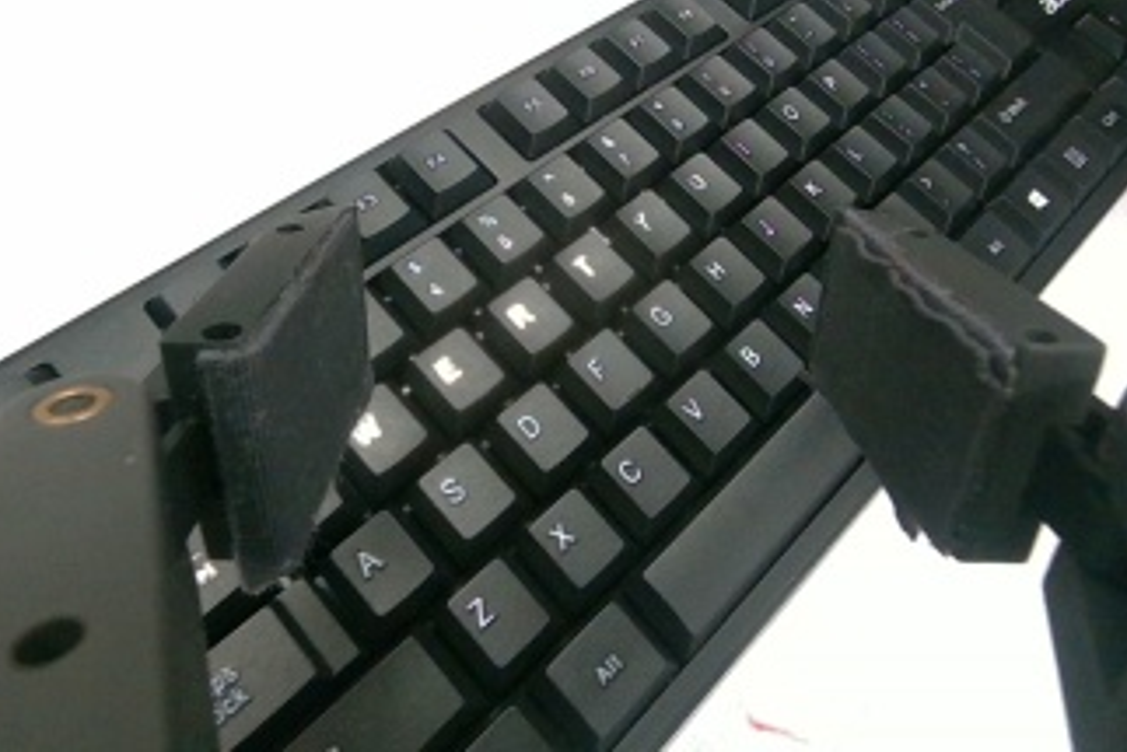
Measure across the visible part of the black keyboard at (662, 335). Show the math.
Actual size ≈ 13.3 cm
Edges: (512, 73), (800, 577)
Apparent size = √((800 - 512)² + (577 - 73)²) = 580 px
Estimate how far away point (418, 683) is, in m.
0.121
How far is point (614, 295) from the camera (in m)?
0.163
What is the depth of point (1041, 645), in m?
0.159
